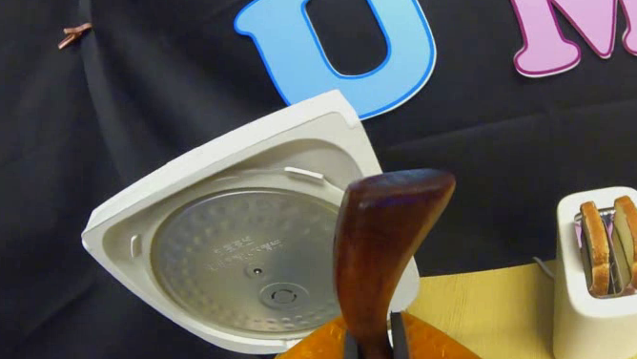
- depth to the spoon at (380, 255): 9 cm.
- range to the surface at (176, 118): 54 cm.
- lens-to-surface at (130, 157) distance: 57 cm.
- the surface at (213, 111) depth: 53 cm.
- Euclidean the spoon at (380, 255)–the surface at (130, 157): 66 cm.
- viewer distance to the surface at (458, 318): 40 cm.
